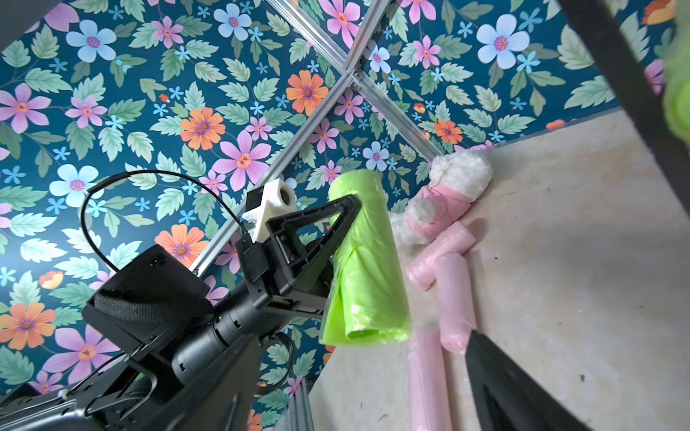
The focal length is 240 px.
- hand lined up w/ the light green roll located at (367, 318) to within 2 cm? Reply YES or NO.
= NO
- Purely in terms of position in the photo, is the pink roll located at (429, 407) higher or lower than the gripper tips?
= lower
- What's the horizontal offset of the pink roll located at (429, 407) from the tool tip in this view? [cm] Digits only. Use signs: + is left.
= -8.5
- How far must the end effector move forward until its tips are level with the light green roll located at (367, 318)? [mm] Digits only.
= 46
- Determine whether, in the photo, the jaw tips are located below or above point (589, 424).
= above
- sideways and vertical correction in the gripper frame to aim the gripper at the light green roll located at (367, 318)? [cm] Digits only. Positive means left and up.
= (-0.6, -3.8)
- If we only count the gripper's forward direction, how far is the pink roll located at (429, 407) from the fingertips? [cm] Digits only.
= 9.6
